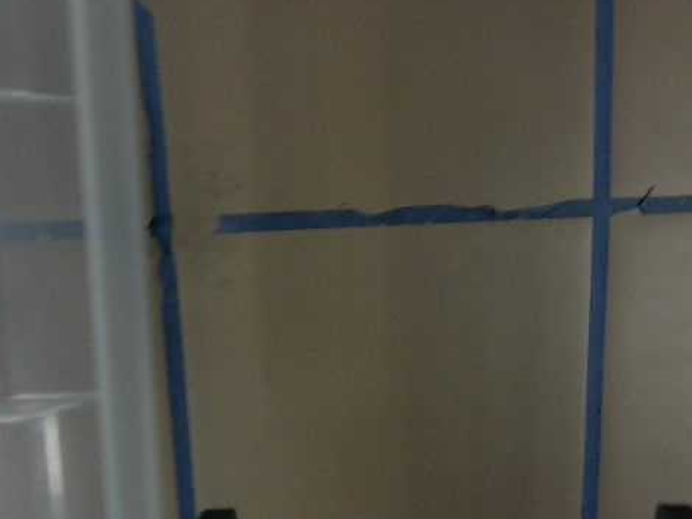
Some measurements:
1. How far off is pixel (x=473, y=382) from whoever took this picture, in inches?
15 in
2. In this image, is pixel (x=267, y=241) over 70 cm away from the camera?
no
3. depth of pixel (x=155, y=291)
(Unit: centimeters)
37 cm
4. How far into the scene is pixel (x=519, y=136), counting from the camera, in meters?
0.36 m
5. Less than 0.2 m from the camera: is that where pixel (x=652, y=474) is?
no
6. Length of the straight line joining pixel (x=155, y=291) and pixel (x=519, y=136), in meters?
0.21 m
